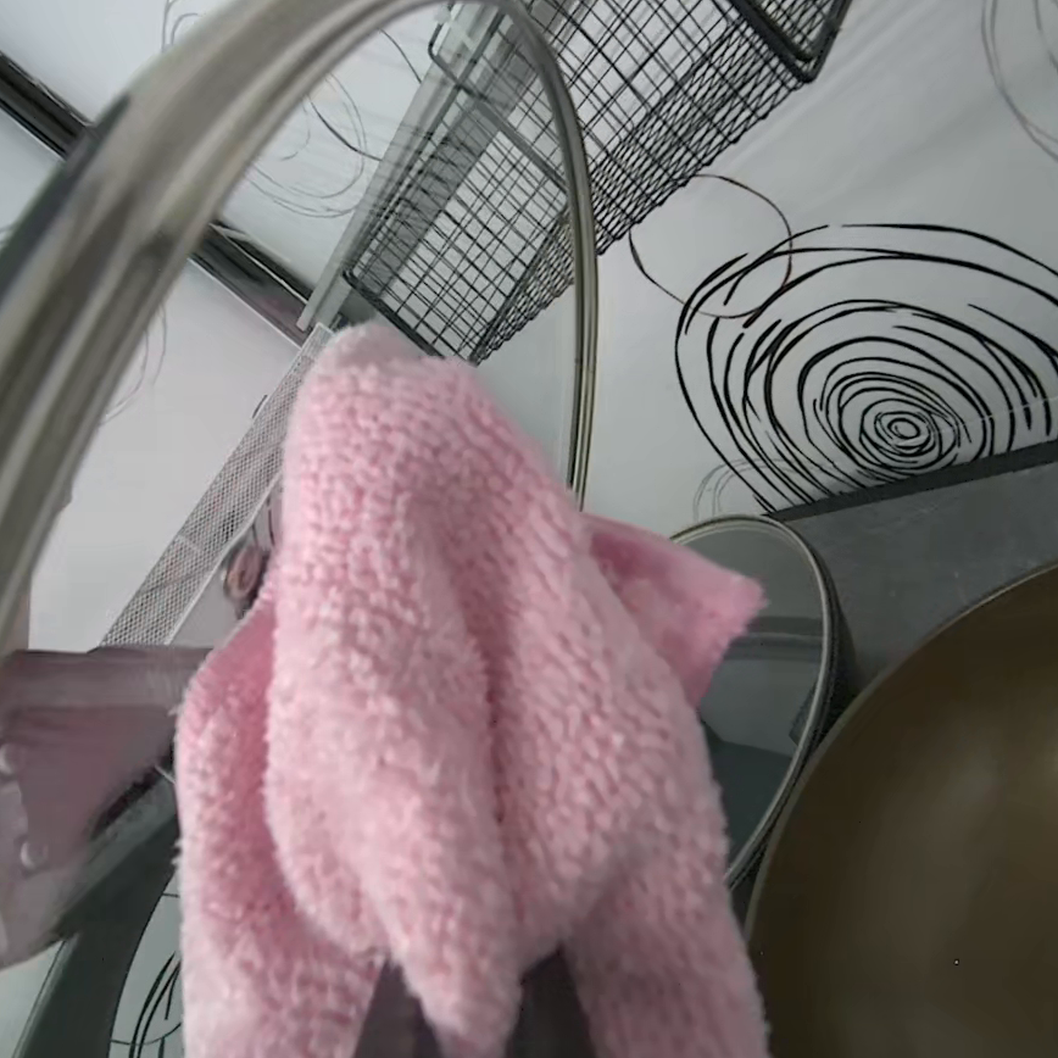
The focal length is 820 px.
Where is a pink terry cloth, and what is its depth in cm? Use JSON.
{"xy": [451, 803], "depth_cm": 8.1}
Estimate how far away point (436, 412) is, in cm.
9.5
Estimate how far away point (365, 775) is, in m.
0.082
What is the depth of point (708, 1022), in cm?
8.5
